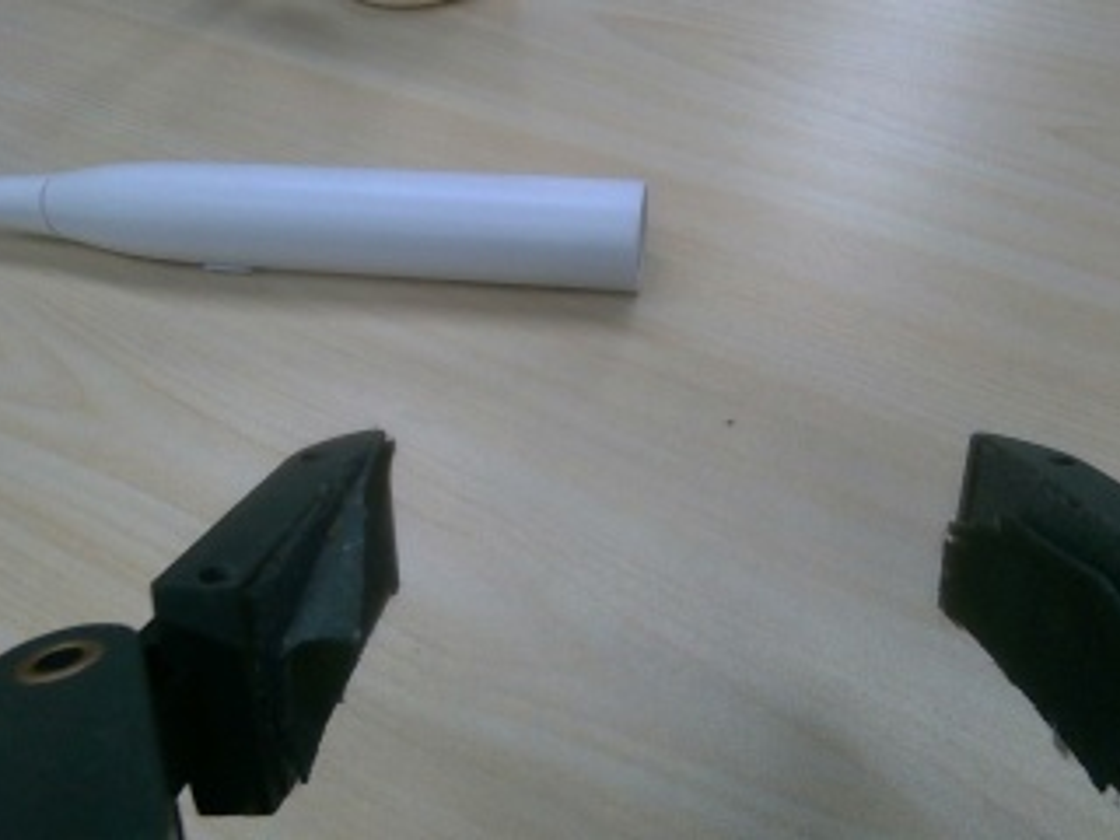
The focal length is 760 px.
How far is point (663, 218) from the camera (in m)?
0.201
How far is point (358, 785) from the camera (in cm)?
12.9
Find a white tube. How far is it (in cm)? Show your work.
Pixel: (439, 225)
Opposite edges: (250, 267), (255, 166)
Size in pixels = sqrt((255 - 250)**2 + (267 - 166)**2) = 101 px
Real size ~ 2.4 cm
Depth = focal length * real size / size in pixels = 760 * 2.4 / 101 = 18.1 cm
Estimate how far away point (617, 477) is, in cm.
16.0
